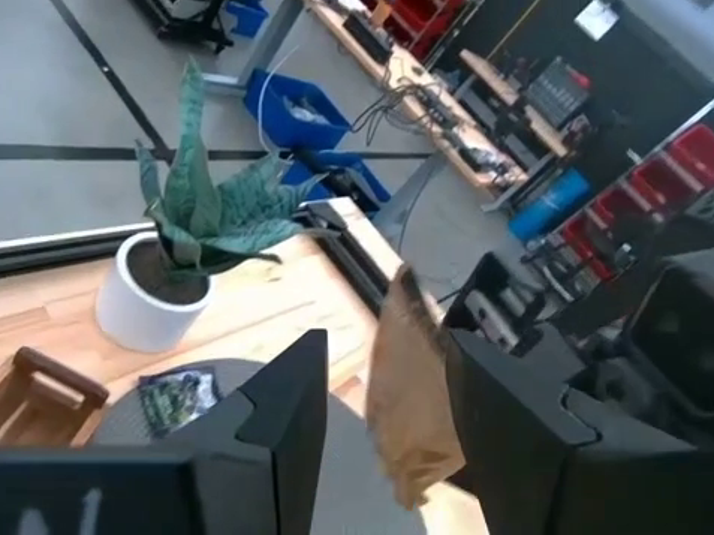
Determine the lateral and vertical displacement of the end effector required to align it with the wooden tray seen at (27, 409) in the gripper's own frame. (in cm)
24.9 cm to the left, 16.6 cm down.
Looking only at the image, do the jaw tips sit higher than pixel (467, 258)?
No.
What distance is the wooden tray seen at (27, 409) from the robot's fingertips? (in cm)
36.3 cm.
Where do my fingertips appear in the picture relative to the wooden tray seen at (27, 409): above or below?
Above.
